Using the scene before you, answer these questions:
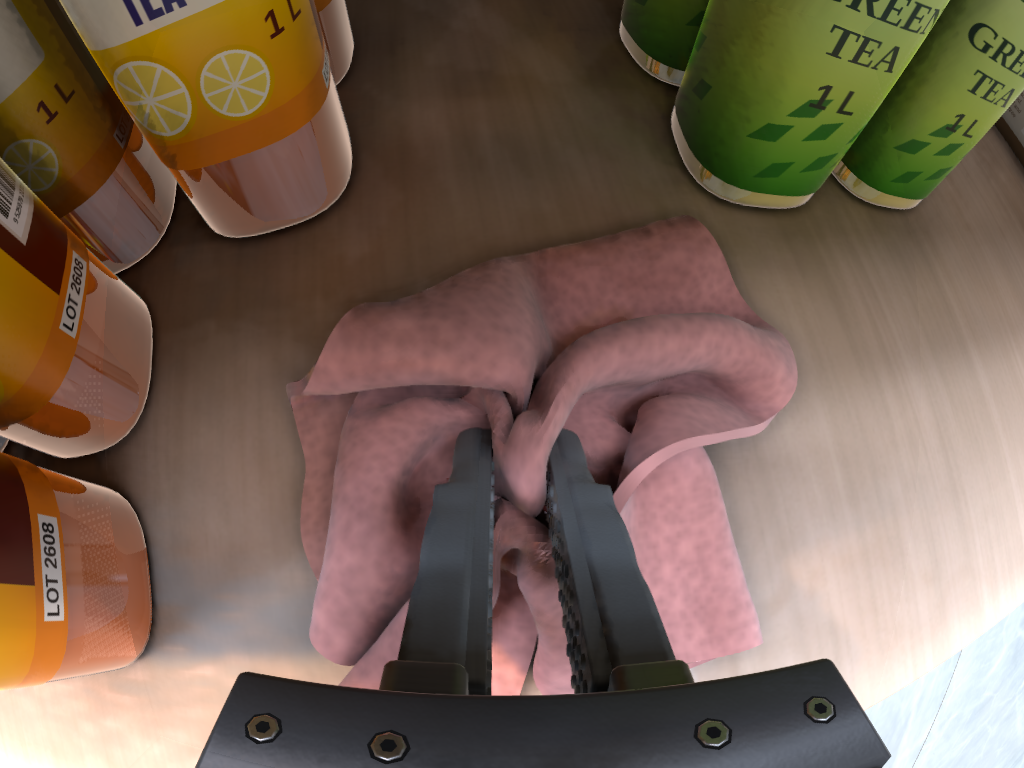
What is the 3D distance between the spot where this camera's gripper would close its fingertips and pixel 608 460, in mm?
30

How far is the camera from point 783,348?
0.556 ft

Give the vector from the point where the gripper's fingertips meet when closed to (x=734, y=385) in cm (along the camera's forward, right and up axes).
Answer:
(0.3, 7.6, 2.1)

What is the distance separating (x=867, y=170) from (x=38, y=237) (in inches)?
13.85

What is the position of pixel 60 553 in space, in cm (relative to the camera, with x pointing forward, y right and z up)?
(10.8, -13.5, -5.1)

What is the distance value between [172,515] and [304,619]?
67 mm

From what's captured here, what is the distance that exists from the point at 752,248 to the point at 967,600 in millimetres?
197

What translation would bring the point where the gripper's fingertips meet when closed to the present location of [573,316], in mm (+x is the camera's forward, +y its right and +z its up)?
(25, 21, 47)

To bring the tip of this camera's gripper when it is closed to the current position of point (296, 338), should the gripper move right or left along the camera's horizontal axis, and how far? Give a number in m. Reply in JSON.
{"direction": "left", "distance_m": 0.086}

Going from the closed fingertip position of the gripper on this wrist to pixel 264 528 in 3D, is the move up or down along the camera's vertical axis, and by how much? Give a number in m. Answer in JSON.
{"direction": "down", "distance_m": 0.030}

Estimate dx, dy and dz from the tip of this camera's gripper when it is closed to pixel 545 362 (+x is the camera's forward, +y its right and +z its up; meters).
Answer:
(0.004, 0.009, 0.029)

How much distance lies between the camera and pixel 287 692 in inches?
2.06

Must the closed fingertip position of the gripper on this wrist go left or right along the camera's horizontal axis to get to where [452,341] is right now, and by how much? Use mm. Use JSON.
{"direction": "left", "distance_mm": 18}

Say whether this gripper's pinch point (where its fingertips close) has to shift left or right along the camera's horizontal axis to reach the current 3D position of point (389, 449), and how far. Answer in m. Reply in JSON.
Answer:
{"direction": "left", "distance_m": 0.038}

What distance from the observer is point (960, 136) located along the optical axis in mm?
163

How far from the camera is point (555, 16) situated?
269 millimetres

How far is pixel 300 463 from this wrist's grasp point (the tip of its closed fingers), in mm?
78

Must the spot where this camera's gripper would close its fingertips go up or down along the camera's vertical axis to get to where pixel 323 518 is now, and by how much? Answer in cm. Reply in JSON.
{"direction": "down", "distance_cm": 2.4}

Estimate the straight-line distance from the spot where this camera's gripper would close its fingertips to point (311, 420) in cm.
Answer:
7.4

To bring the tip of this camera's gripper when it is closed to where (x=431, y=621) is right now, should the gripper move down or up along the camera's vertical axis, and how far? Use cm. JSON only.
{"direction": "down", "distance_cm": 1.8}
